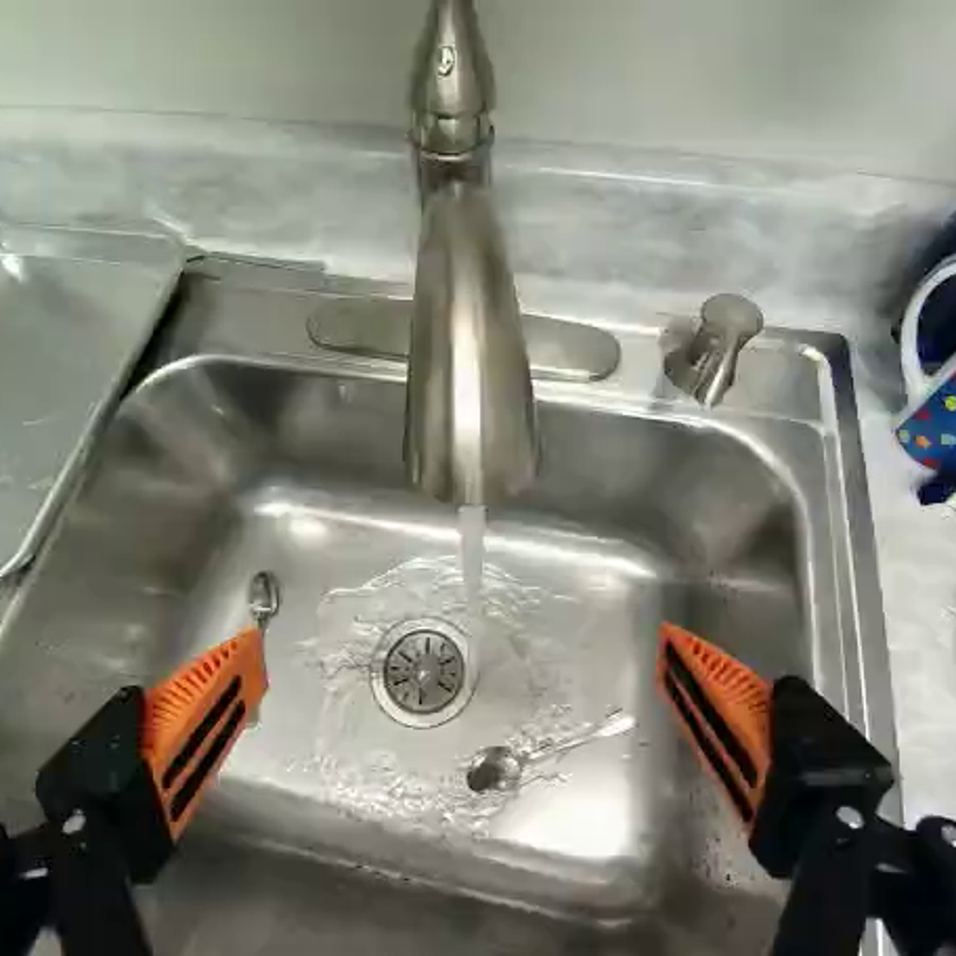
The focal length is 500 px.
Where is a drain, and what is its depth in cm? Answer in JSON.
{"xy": [422, 669], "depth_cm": 51.8}
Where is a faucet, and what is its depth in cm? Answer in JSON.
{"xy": [468, 376], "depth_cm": 16.7}
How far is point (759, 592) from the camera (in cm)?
36.1
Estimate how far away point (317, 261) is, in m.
0.444
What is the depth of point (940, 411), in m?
0.317
